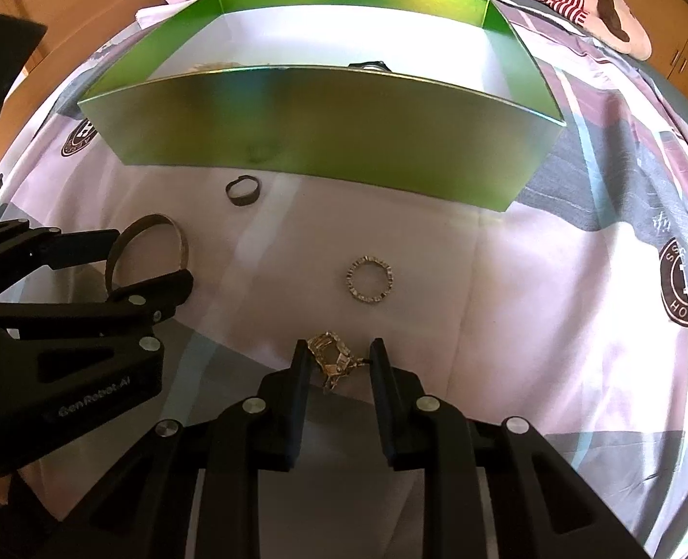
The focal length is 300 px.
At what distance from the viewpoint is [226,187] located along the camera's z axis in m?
0.160

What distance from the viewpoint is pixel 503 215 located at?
0.150 m

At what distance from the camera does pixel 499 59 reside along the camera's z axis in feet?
0.504

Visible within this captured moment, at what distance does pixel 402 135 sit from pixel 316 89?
0.043 meters

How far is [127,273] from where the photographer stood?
0.143m

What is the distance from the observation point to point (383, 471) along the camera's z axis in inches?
4.27

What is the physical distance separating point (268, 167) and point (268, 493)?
0.169 meters

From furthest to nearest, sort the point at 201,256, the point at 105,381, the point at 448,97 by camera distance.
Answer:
the point at 201,256 > the point at 448,97 > the point at 105,381

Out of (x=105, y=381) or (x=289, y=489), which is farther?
(x=289, y=489)

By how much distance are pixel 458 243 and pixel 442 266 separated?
16 mm

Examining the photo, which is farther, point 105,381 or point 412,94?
point 412,94

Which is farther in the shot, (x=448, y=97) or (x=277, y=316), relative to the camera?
(x=277, y=316)

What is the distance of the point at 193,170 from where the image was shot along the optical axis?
16.8 cm

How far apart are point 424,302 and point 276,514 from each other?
0.121 metres

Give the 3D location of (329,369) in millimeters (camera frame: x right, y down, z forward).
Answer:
(-6, 37, 117)

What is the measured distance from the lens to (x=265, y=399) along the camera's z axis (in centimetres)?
8.3

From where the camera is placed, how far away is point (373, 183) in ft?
0.514

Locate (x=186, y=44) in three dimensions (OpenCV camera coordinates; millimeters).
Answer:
(-146, -217, 183)

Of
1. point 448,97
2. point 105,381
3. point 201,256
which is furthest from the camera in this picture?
point 201,256

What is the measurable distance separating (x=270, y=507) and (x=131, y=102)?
0.218 metres

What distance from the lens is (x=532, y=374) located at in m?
0.120

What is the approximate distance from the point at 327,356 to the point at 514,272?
0.341ft

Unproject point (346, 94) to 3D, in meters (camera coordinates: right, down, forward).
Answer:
(0.001, -0.074, 0.103)
